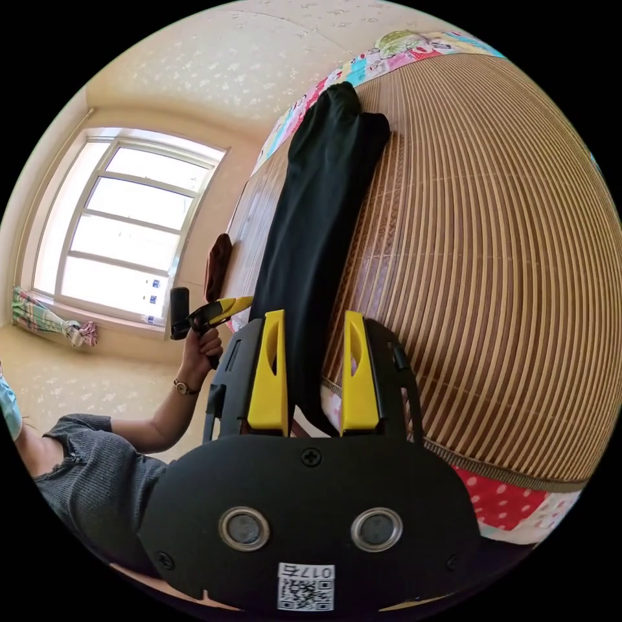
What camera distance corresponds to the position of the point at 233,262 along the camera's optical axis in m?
0.663

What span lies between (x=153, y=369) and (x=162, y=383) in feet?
0.635

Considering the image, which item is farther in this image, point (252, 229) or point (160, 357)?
point (160, 357)

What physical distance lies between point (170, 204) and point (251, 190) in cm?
114.1

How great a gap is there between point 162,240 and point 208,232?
0.471 meters

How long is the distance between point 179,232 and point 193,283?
523mm

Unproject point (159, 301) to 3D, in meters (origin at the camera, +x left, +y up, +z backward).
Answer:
(1.309, 0.145, -1.254)

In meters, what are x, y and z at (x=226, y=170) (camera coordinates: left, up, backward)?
(0.735, 1.299, -1.185)

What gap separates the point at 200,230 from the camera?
1233 millimetres

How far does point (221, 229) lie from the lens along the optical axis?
1.322 metres

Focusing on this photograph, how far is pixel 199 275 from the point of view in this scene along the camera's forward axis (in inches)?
52.04

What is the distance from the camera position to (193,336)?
1.060ft

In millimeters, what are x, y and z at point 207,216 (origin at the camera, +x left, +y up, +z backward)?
(854, 842, -1229)

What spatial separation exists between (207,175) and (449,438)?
220.3cm

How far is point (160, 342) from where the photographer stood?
124.6cm

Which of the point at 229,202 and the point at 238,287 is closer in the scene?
the point at 238,287

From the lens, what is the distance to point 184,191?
120.0cm

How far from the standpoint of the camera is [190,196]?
1252mm

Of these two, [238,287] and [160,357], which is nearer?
[238,287]

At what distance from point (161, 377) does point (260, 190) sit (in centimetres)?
151.8

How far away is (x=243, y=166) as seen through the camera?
1.244 metres
